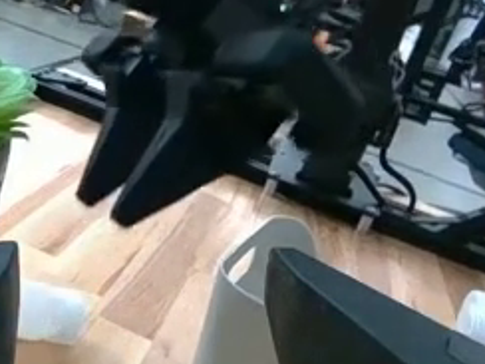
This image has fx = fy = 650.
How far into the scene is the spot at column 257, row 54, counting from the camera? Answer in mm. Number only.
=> 268
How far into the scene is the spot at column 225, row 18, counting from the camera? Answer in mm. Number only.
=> 328
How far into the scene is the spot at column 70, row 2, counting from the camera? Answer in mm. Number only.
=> 4270
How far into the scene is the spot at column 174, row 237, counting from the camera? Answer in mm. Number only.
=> 563
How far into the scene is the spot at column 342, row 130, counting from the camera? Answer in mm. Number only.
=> 290
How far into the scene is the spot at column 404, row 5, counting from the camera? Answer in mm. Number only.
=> 640
